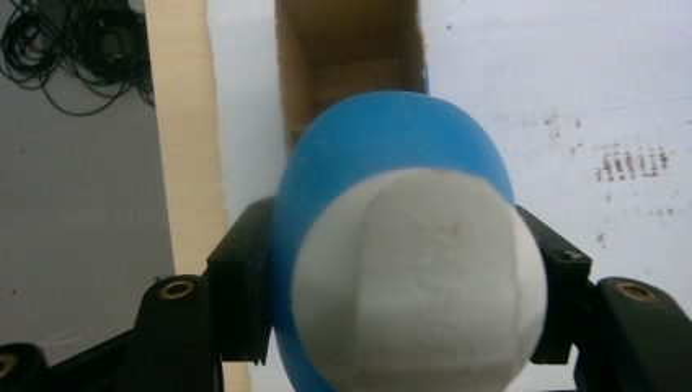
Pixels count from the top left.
### Depth of the white cap at (416, 283) from the viewer?
(A) 10.3 cm
(B) 6.0 cm
B

### For the log: distance between the white cap at (416, 283) and pixel (35, 330)?
(A) 87.0 cm
(B) 46.5 cm
(C) 163.1 cm
(D) 305.5 cm
C

### Tell me the distance from the viewpoint to pixel (186, 160).
(A) 44.3 cm
(B) 23.5 cm
A

### Work out how far pixel (359, 320) is from the camera's viewpoint.
(A) 2.0 cm
(B) 6.0 cm
(C) 3.5 cm
B

### How far is pixel (501, 131) from me, looking through this camera?
(A) 83.9 cm
(B) 38.7 cm
B

### Can you tell how far pixel (518, 193) is from the camera?
(A) 78.9 cm
(B) 328.5 cm
(C) 38.7 cm
(D) 161.0 cm
C

